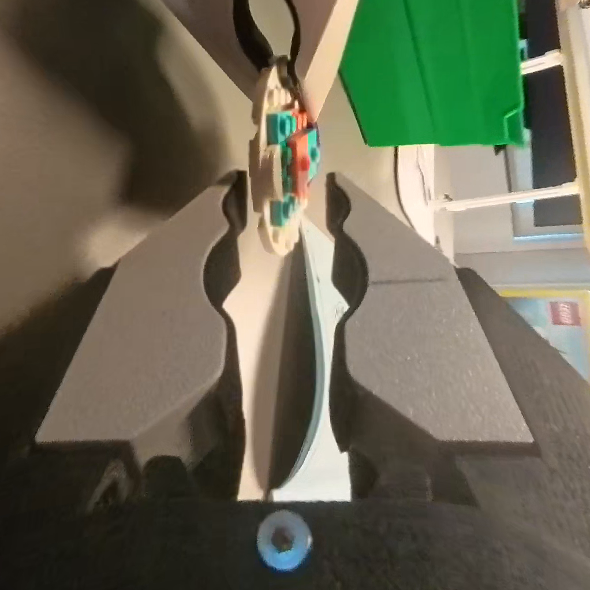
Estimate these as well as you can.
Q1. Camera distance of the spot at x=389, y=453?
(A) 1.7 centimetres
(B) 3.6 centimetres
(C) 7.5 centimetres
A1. C

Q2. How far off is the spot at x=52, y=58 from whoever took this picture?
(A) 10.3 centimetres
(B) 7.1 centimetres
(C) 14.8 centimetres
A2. A

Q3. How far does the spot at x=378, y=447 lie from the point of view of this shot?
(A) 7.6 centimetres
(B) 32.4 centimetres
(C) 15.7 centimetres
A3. A

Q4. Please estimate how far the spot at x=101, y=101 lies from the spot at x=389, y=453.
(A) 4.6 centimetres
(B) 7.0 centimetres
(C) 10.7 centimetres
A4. C

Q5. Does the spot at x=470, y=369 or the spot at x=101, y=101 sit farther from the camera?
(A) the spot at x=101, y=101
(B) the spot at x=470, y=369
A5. A

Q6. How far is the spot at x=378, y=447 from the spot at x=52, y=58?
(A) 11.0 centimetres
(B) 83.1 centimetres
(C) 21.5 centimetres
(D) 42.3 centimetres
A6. A

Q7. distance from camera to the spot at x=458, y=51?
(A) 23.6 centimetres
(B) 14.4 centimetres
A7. A

